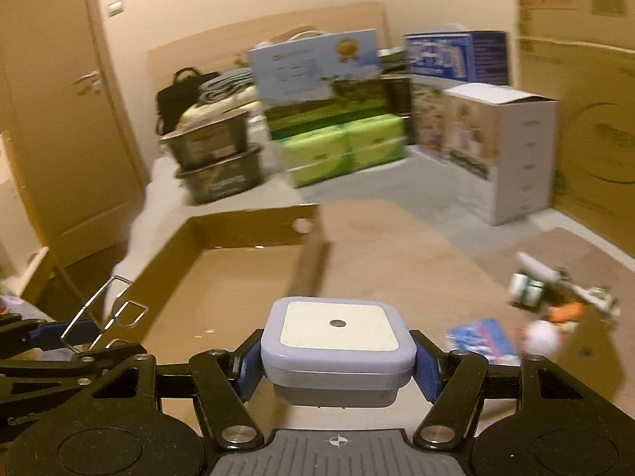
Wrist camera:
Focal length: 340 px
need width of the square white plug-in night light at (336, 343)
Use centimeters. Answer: 5.1 centimeters
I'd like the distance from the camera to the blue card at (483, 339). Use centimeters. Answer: 27.3 centimeters
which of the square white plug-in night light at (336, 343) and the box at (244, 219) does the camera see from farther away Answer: the box
